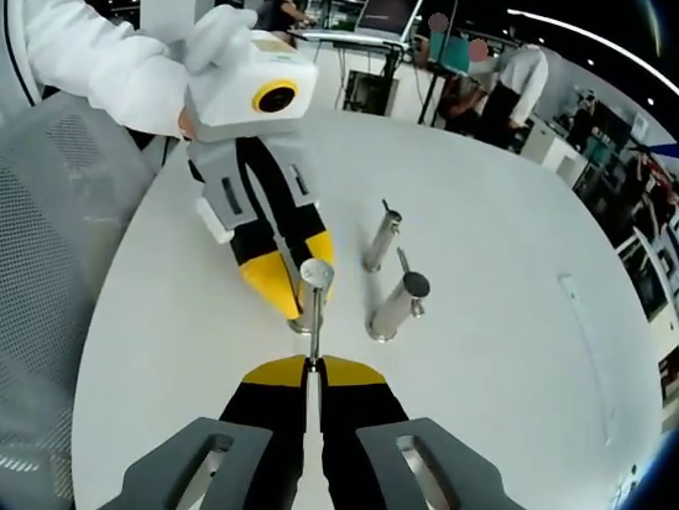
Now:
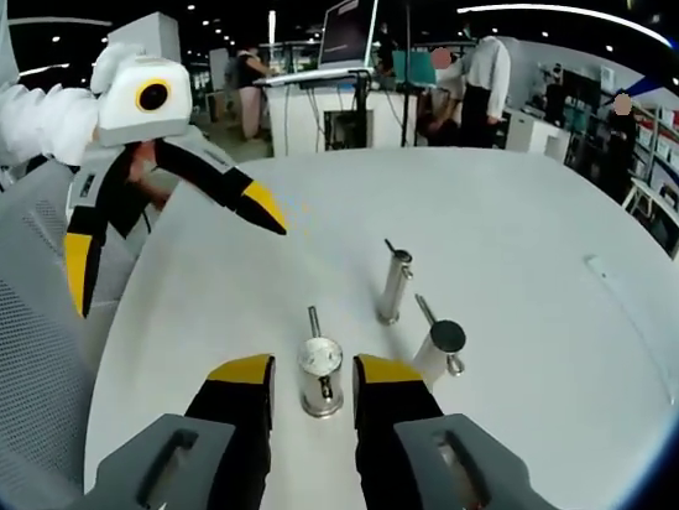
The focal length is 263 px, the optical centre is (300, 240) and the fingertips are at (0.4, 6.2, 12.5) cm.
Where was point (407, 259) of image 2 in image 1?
[397, 218]
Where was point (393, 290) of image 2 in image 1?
[380, 243]
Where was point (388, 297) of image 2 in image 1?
[375, 249]
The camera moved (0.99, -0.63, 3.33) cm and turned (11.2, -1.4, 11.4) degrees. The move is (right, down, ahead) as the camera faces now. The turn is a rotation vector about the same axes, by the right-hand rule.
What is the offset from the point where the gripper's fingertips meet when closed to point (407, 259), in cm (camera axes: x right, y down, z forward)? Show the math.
Match in image 1: (397, 218)
Lens distortion: small
Without the rotation = (397, 218) rotated by (-11.2, 1.4, -11.4) degrees = (403, 250)
Shift in y = 250 − 259 = -9 px, too small to triangulate
Estimated depth ≈ 15.1 cm
Right of the camera ≈ 6.5 cm
Down from the camera ≈ 1.1 cm
From the fingertips = (right, down, depth) − fingertips = (6.5, 1.1, 15.1) − (0.4, 6.2, 12.5) = (6.1, -5.1, 2.6) cm
Between the fingers? no
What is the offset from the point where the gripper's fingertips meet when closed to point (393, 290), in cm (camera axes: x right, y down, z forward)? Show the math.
Match in image 1: (380, 243)
Lens distortion: too large to triangulate
Estimated depth ≈ 16.6 cm
Right of the camera ≈ 6.2 cm
Down from the camera ≈ 3.3 cm
From the fingertips = (right, down, depth) − fingertips = (6.2, 3.3, 16.6) − (0.4, 6.2, 12.5) = (5.8, -2.9, 4.1) cm
Between the fingers? no
